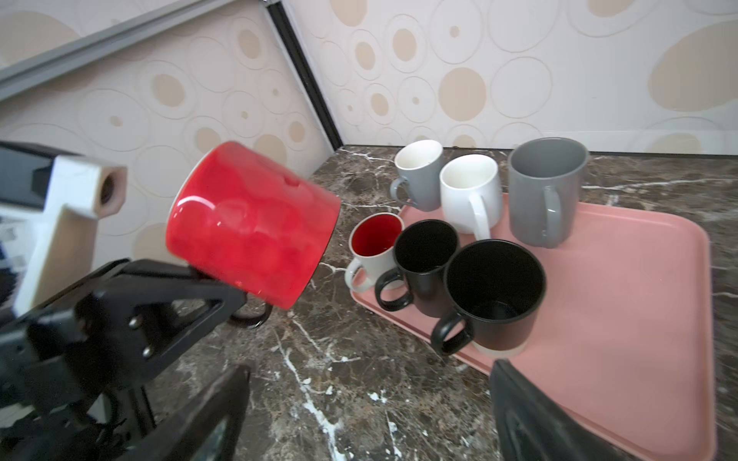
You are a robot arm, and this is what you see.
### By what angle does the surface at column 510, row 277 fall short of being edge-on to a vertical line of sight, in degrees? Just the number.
7

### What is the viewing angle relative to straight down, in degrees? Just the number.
50

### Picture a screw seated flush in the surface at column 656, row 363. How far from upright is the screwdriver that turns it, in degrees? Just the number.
1

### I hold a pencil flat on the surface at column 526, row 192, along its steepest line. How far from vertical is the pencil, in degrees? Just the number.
3

